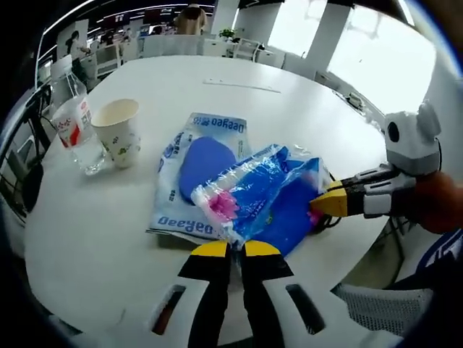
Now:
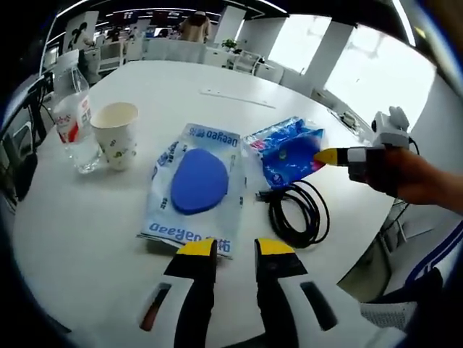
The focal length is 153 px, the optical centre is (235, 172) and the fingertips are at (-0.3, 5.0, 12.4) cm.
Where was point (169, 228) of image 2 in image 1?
[178, 220]
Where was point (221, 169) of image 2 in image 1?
[229, 155]
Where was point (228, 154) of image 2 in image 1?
[235, 140]
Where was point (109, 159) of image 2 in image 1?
[114, 157]
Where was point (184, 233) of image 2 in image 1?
[195, 224]
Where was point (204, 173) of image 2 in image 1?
[211, 161]
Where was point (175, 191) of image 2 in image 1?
[183, 182]
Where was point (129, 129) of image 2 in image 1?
[131, 124]
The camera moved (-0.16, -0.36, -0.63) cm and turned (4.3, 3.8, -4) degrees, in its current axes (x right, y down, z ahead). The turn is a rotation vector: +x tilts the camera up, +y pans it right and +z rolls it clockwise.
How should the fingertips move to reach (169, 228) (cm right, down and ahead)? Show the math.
Match in image 1: (178, 220)
Lens distortion: too large to triangulate
Depth by eye ≈ 14.3 cm
Right of the camera ≈ -7.0 cm
Down from the camera ≈ 5.8 cm
Offset = (right, down, depth) - fingertips = (-7.0, 5.8, 14.3) - (-0.3, 5.0, 12.4) = (-6.7, 0.8, 1.9) cm
Between the fingers? no
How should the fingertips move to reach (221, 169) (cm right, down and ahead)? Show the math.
Match in image 1: (229, 155)
Lens distortion: small
With the camera's turn undone = (229, 155) rotated by (-4.3, -3.8, 4) degrees = (220, 166)
Parallax in y = 166 - 169 = -3 px, too small to triangulate
Depth by eye ≈ 23.0 cm
Right of the camera = (x - centre x) · depth / focal length = (221 - 235) · 23.0 / 153 = -2.1 cm
Down from the camera = (y - centre y) · depth / focal length = (169 - 172) · 23.0 / 153 = -0.5 cm
Offset = (right, down, depth) - fingertips = (-2.1, -0.5, 23.0) - (-0.3, 5.0, 12.4) = (-1.8, -5.5, 10.6) cm
Between the fingers? no
